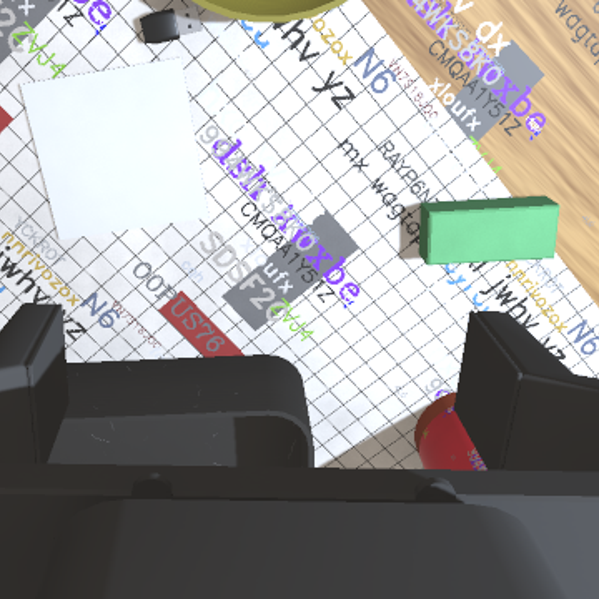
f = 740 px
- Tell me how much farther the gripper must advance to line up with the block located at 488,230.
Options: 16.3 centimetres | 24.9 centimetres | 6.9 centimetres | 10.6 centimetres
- 24.9 centimetres
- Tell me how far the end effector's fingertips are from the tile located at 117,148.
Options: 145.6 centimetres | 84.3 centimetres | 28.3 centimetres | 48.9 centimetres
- 28.3 centimetres
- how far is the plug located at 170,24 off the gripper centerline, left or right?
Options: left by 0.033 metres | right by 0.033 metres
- left by 0.033 metres
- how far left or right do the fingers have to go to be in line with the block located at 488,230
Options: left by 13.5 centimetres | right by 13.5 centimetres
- right by 13.5 centimetres
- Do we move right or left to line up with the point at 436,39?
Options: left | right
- right
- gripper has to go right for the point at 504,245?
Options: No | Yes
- Yes
